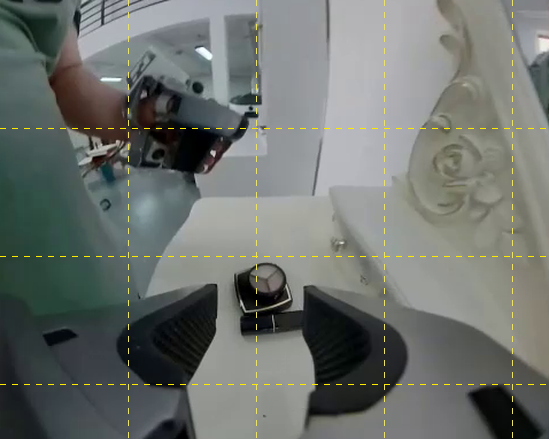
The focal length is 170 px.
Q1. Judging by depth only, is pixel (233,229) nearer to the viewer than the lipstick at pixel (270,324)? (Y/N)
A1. N

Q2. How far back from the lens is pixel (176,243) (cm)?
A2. 29.2 centimeters

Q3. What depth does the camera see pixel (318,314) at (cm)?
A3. 8.4 centimeters

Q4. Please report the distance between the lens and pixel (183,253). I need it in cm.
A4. 27.5 centimeters

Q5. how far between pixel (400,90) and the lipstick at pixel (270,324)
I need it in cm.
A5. 42.5 centimeters

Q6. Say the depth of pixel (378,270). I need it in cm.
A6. 16.5 centimeters

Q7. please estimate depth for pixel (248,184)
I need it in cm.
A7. 81.3 centimeters

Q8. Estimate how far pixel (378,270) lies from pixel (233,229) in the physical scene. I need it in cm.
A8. 25.3 centimeters

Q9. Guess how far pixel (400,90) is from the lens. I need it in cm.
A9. 23.3 centimeters

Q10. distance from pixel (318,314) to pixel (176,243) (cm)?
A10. 29.1 centimeters

